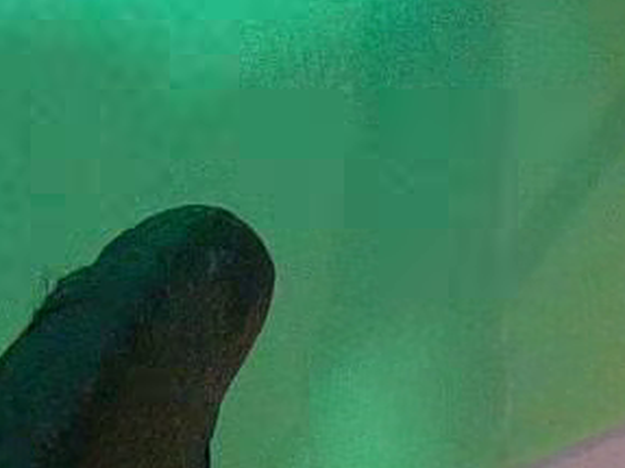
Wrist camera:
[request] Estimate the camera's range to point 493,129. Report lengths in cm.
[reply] It's 25.7 cm away.
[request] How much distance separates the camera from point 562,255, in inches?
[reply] It's roughly 11.7 in from the lens.
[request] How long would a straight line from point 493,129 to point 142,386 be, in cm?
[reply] They're about 19.8 cm apart.
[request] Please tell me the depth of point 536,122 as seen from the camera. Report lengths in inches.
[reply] Point 536,122 sits about 10.2 in away.
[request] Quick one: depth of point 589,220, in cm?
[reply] Around 29.1 cm.
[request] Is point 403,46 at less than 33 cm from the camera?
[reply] yep
